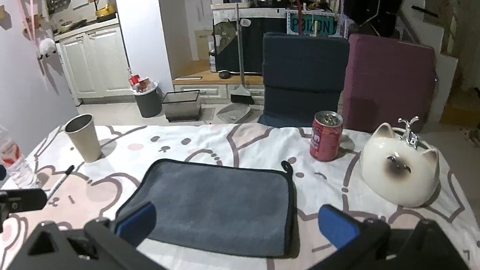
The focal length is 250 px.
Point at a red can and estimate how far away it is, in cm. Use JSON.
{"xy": [326, 123], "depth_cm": 47.3}
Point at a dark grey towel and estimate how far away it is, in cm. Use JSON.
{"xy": [225, 210], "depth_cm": 41.9}
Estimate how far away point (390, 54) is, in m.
1.434
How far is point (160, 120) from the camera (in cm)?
213.7
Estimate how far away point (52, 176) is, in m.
0.519
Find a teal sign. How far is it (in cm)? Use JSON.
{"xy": [326, 22], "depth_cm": 165.8}
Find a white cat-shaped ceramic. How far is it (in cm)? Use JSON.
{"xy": [402, 171], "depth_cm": 36.9}
